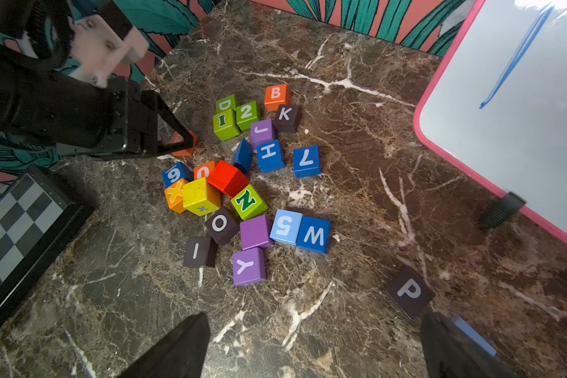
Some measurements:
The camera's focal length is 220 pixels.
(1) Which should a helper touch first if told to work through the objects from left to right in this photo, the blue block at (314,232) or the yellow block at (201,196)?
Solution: the yellow block
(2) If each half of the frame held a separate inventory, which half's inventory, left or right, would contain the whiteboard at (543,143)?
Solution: right
